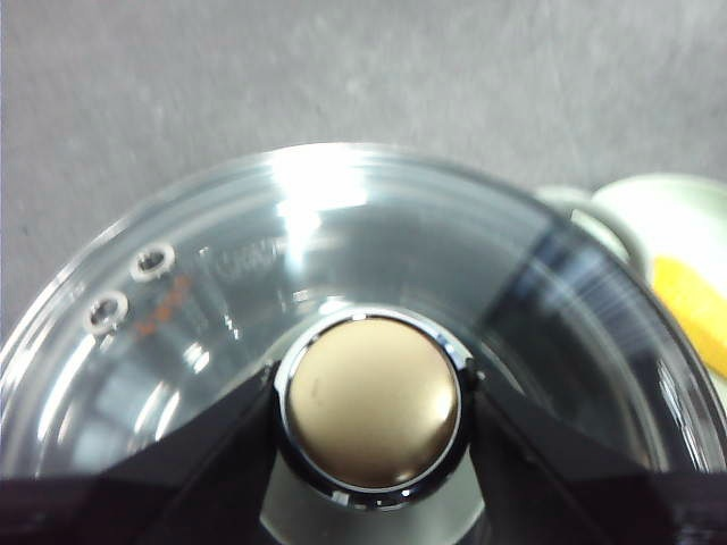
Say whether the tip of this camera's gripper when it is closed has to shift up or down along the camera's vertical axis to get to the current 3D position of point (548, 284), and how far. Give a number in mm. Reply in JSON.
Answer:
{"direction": "up", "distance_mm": 22}

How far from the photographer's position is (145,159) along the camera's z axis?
39.0 cm

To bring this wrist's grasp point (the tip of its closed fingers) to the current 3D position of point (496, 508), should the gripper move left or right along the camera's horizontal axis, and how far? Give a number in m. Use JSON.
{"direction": "right", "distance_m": 0.020}

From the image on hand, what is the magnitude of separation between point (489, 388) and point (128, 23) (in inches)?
19.69

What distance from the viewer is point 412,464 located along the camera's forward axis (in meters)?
0.096

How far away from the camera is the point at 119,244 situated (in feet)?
0.670

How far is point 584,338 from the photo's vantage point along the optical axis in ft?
0.656

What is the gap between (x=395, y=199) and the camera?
22.9cm

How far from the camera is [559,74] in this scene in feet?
1.504

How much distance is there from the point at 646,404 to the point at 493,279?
0.073 meters

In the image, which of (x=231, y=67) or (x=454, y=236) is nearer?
(x=454, y=236)

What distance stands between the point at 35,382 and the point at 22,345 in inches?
0.55

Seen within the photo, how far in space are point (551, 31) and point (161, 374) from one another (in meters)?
0.462

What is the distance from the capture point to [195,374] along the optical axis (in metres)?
0.219

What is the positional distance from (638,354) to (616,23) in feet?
1.412

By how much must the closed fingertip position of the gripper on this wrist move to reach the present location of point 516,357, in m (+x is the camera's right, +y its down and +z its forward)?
(0.059, 0.007, 0.078)

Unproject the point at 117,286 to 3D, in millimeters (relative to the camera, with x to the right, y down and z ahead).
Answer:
(-97, 5, 198)

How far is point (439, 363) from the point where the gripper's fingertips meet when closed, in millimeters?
32

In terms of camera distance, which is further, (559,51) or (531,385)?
(559,51)

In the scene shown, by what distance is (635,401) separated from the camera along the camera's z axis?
0.187 metres

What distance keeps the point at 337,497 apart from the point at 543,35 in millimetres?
497

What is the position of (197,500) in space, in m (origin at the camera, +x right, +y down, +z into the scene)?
(-0.021, 0.027, 0.062)

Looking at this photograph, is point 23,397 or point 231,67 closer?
point 23,397

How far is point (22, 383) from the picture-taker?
0.573 ft

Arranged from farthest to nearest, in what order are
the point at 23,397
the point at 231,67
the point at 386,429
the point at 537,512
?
the point at 231,67, the point at 23,397, the point at 386,429, the point at 537,512

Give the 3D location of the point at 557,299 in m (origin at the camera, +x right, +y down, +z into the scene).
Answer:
(0.074, 0.010, 0.208)

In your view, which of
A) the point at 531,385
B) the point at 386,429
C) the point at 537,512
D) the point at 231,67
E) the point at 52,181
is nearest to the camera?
the point at 537,512
